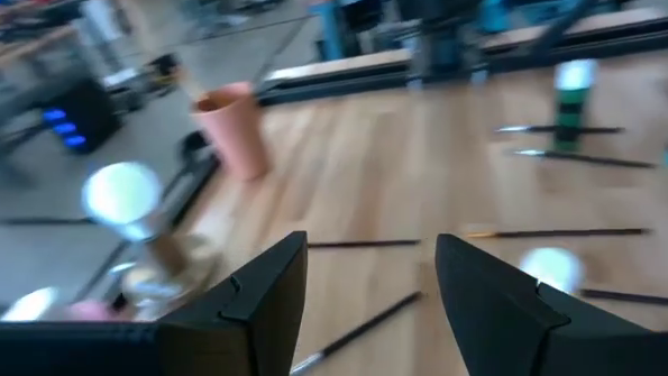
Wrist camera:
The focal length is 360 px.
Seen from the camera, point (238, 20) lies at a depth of 194.4 inches.
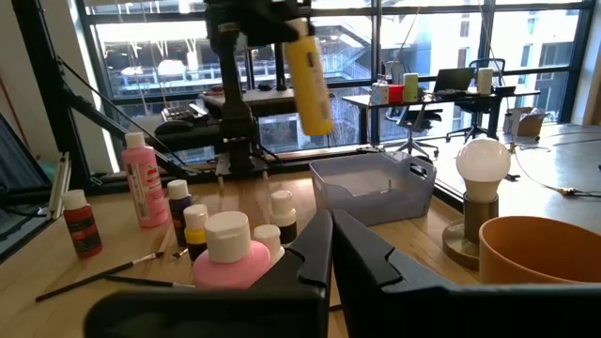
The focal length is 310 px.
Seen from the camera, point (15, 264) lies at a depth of 17.6 inches.
